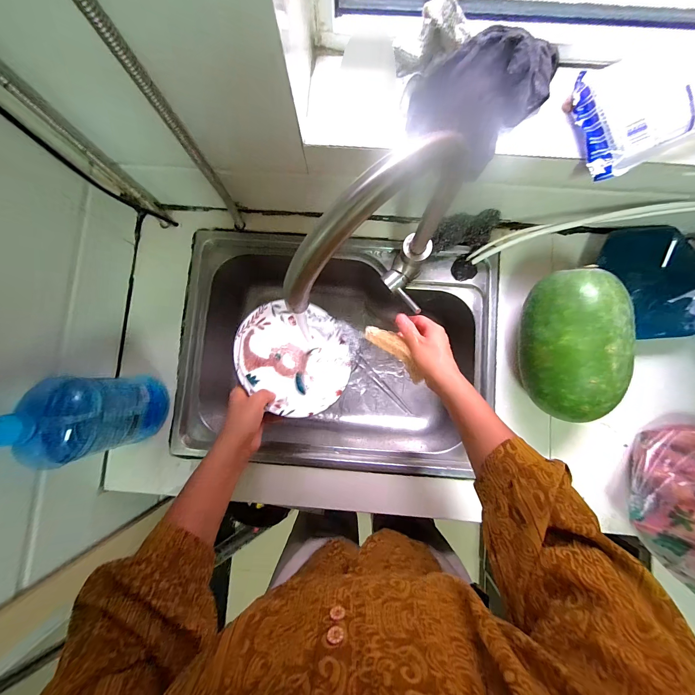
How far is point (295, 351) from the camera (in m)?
0.484
